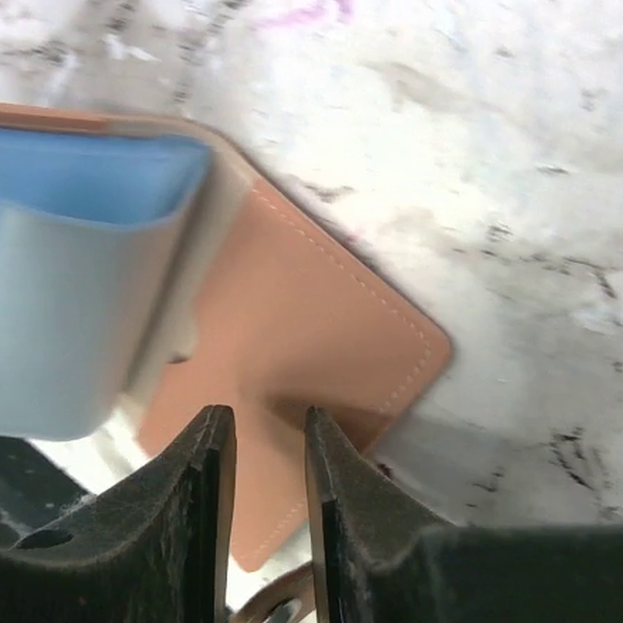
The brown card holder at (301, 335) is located 0.022 m from the end effector's fingertips.
